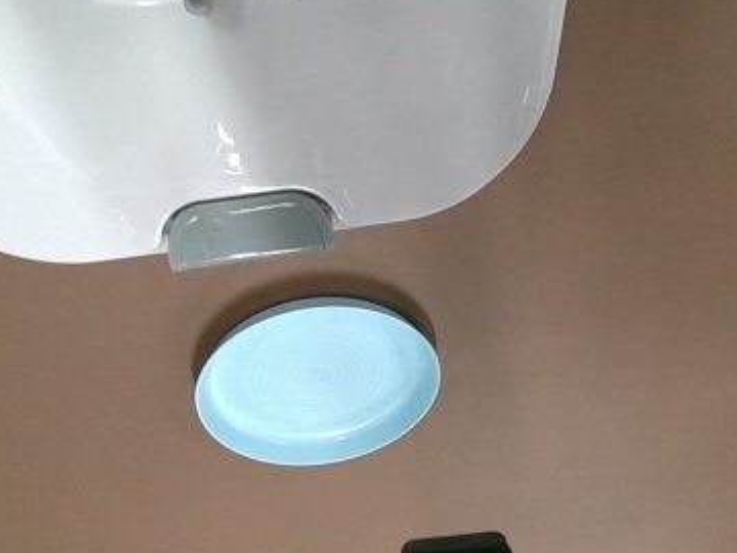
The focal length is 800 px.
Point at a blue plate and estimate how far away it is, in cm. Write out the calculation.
Position in the image: (318, 379)
Opposite edges: (197, 380), (439, 380)
Apparent span = 439 - 197 = 242 px
Actual span ≈ 18.4 cm
Depth = focal length * actual span / apparent span = 800 * 18.4 / 242 = 60.8 cm
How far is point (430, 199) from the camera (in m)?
0.31
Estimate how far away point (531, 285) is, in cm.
58.6
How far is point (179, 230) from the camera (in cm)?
29.7
